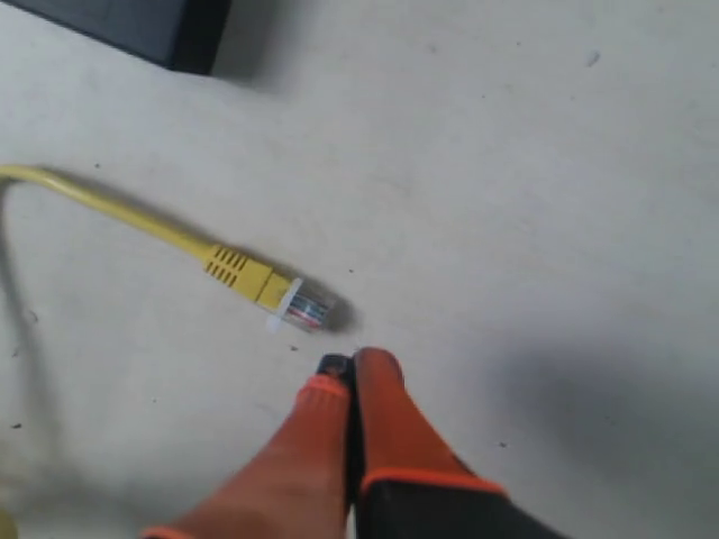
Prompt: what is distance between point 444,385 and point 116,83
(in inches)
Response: 5.2 in.

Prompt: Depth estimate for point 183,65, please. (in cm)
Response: 14.3 cm.

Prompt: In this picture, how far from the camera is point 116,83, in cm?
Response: 16.4 cm.

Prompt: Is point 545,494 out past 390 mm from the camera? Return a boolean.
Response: False

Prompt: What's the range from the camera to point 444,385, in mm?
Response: 170 mm.

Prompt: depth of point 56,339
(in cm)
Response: 18.5 cm.

